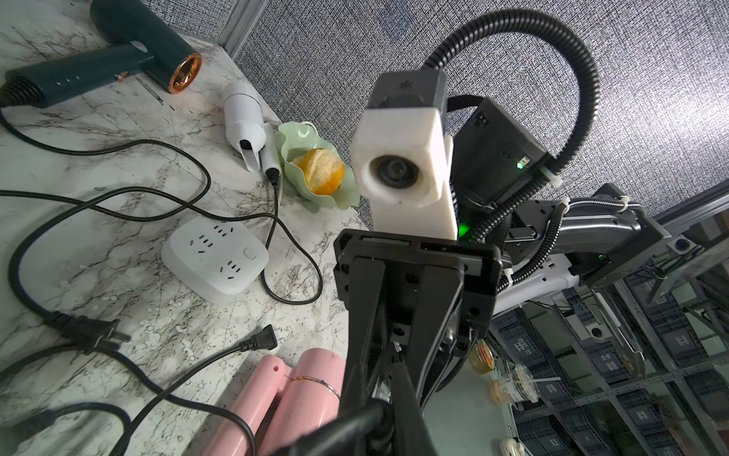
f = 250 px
Measured from the camera, the white power strip seen at x=215, y=257 is twenty-nine centimetres away.
From the look of it, the point at x=316, y=378 is twenty-eight centimetres from the camera.
The depth of the point at x=513, y=72 is fifty-seven centimetres.
